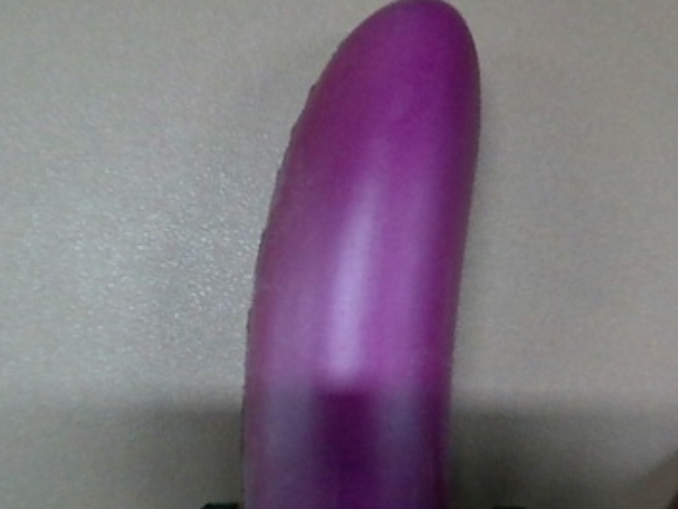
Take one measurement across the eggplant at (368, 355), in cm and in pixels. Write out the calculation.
Actual size ≈ 3.4 cm
Edge pixels: (249, 351), (452, 359)
Apparent size = √((452 - 249)² + (359 - 351)²) = 203 px
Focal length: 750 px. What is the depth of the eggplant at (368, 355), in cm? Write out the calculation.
Depth = focal length · actual size / apparent size = 750 · 3.4 / 203 = 12.6 cm
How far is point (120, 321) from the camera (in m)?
0.161
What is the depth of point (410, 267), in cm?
11.9
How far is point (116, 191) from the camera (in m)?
0.164
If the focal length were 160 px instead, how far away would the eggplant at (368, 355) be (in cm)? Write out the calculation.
Depth = focal length · actual size / apparent size = 160 · 3.4 / 203 = 2.7 cm
